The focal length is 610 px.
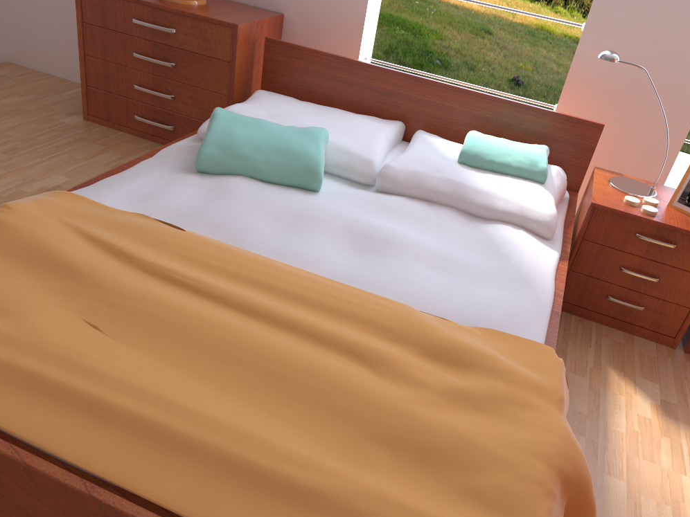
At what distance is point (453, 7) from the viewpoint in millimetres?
4462

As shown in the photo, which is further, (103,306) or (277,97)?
(277,97)

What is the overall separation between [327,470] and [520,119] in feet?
5.86

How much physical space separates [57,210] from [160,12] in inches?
53.1

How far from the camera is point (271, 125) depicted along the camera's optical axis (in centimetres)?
209

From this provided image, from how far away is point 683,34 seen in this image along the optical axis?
2.29m

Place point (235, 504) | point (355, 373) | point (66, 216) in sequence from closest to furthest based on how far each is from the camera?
point (235, 504), point (355, 373), point (66, 216)

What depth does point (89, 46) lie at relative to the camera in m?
2.80

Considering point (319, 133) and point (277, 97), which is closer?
point (319, 133)

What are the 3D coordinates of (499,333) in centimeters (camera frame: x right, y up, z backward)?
(36, -17, -143)

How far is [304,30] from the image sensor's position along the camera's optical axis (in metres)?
2.82

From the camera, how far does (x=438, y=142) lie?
2.35m

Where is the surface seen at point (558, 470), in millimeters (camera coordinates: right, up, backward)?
(389, -388, -1118)

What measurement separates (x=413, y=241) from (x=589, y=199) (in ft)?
2.26

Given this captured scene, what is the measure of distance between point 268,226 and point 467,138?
0.90m

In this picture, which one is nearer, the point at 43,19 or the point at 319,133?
the point at 319,133

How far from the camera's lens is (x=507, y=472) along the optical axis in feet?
3.52

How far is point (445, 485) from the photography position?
1.05m

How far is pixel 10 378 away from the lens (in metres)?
1.11

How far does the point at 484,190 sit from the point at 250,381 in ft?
3.78

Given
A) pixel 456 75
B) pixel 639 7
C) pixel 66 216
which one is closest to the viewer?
pixel 66 216

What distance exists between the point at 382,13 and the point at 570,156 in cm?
269

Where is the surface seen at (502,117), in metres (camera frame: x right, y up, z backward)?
(0.62, 0.56, -2.41)
